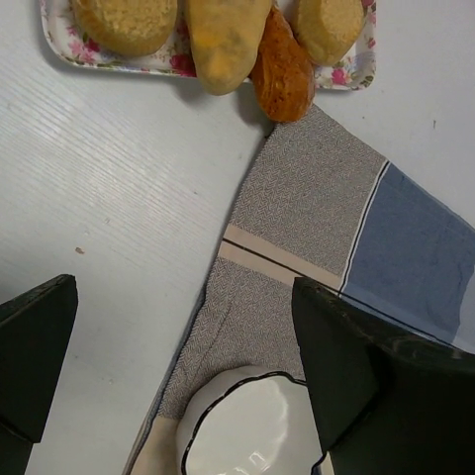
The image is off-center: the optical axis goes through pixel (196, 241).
To reach the bread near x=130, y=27, what x, y, z offset in centimetres should be added to the fingertip position? Axes are the camera's: x forward, y left, z up. (9.8, 3.7, 15.4)
